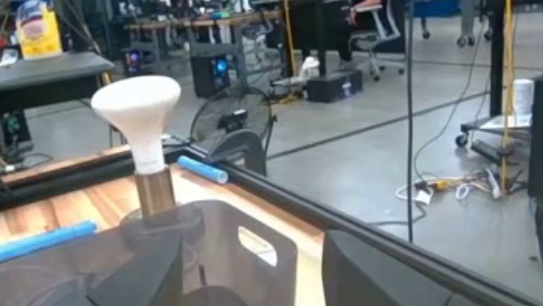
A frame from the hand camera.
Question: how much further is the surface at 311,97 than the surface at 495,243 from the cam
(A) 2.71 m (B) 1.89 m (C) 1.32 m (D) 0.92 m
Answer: A

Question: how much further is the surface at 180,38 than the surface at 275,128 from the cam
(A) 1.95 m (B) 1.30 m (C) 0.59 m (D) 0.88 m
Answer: B

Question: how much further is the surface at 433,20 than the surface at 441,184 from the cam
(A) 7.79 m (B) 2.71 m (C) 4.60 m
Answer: B

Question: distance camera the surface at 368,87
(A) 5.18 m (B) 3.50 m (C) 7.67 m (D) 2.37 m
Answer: A

